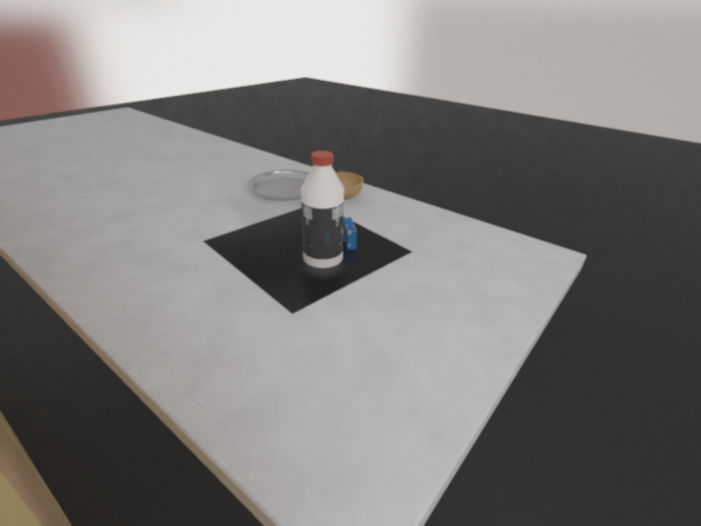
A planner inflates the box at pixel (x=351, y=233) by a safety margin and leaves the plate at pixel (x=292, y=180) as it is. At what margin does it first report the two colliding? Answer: 0.166 m.
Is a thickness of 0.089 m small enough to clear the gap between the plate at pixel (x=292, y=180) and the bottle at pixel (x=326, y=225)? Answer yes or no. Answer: Yes.
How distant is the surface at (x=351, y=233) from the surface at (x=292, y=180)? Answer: 0.333 m.
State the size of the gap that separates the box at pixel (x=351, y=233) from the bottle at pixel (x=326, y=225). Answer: 0.015 m.
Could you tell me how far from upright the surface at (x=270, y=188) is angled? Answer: 90 degrees.
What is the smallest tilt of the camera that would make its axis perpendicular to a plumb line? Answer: 32 degrees.
